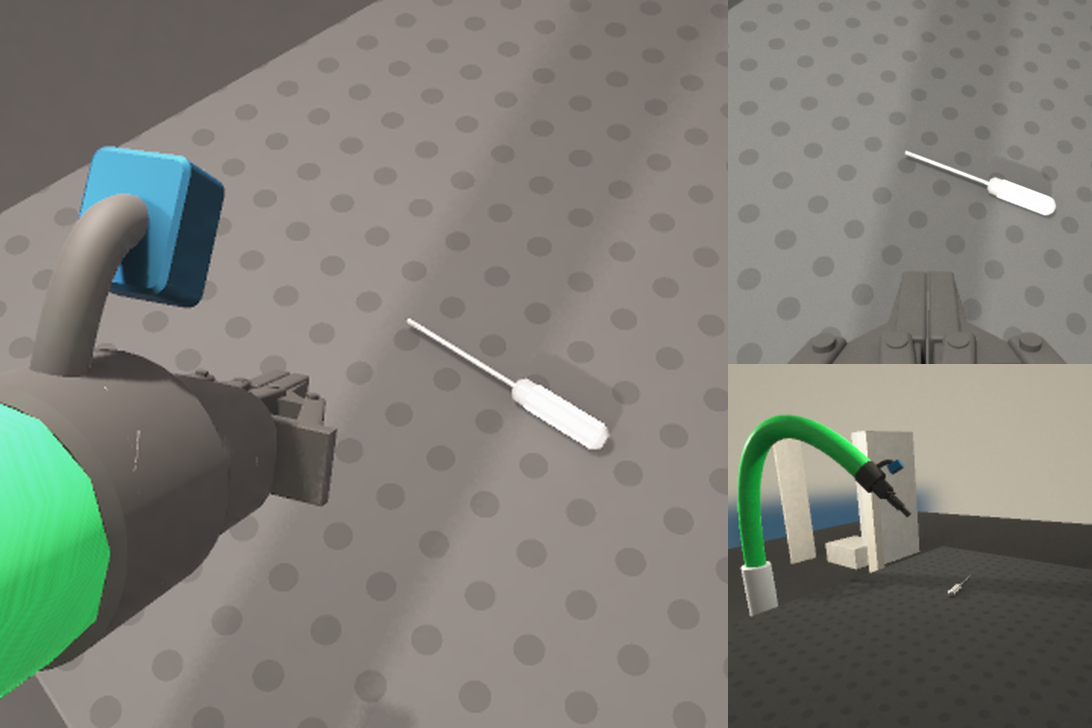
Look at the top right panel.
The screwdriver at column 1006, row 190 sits 319 millimeters from the camera.
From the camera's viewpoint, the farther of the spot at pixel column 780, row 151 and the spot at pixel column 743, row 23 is the spot at pixel column 743, row 23.
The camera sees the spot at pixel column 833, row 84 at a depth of 375 millimeters.
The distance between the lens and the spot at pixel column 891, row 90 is 378 millimeters.
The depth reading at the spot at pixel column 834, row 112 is 360 millimeters.
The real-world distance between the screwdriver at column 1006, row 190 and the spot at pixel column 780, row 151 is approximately 193 millimeters.
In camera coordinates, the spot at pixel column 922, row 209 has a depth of 322 millimeters.
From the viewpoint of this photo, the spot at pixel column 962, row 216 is 321 millimeters away.
